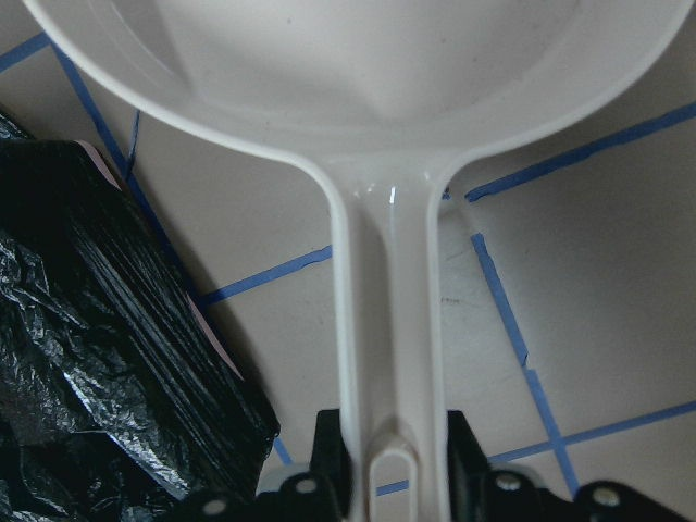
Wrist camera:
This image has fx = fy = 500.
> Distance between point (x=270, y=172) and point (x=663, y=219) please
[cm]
Around 29.9 cm.
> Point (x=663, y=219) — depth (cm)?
The depth is 37.5 cm.
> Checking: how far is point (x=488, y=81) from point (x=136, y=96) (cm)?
Close to 12.9 cm.
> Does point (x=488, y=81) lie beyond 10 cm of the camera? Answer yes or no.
yes
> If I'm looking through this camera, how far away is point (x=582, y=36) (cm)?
18.4 cm from the camera.
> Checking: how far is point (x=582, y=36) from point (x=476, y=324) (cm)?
My estimate is 26.8 cm.
